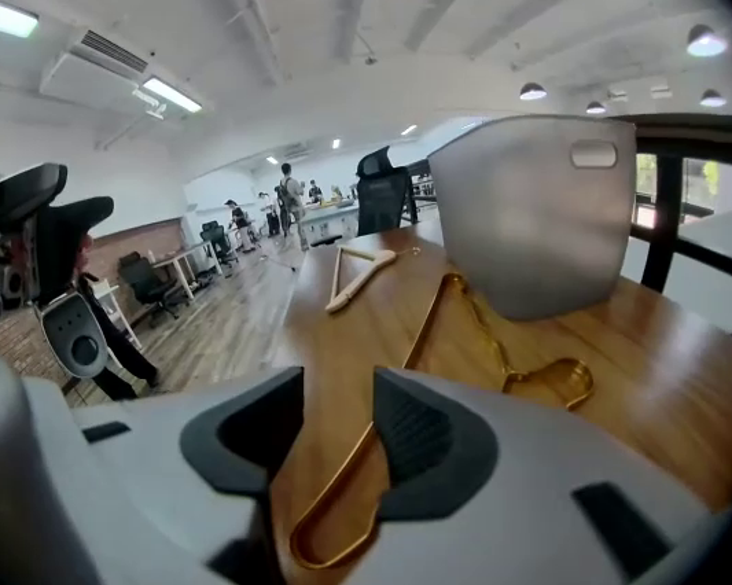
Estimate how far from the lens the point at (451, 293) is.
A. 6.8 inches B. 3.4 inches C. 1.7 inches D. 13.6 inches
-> D
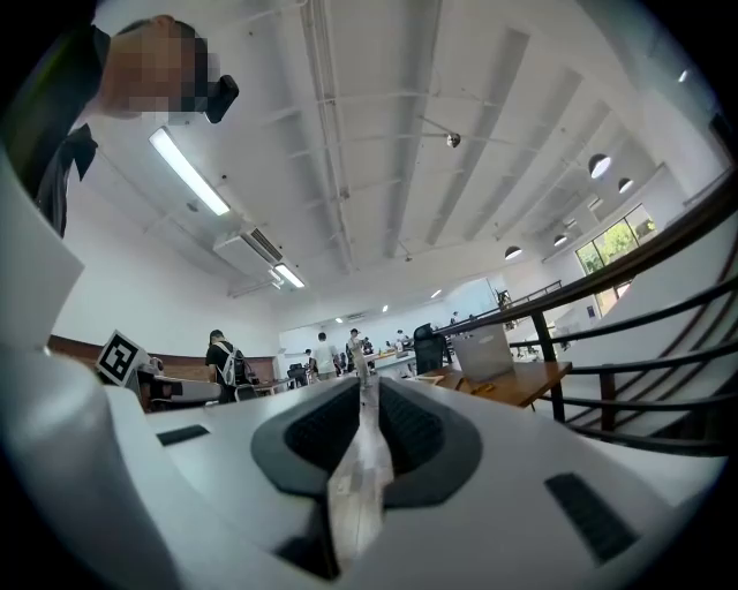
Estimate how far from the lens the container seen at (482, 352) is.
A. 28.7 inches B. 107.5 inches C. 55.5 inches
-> A
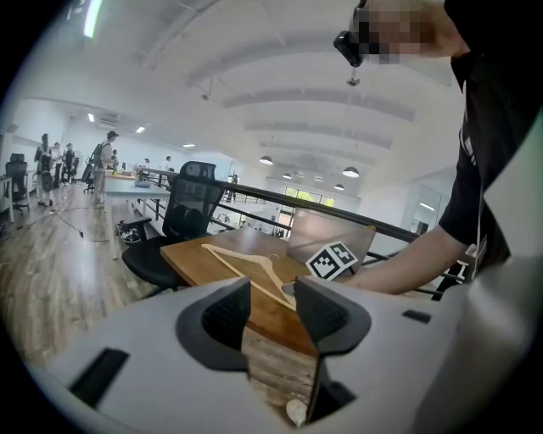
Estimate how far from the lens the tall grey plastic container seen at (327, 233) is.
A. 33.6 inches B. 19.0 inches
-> B
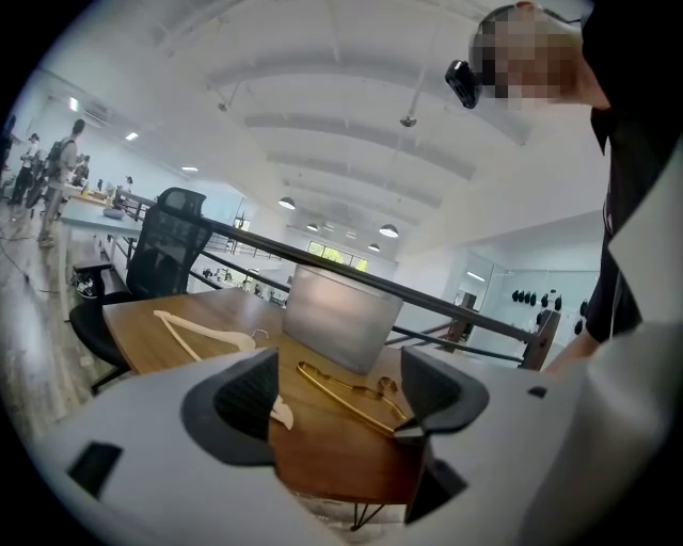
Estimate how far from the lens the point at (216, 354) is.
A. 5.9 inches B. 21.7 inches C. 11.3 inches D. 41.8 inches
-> C
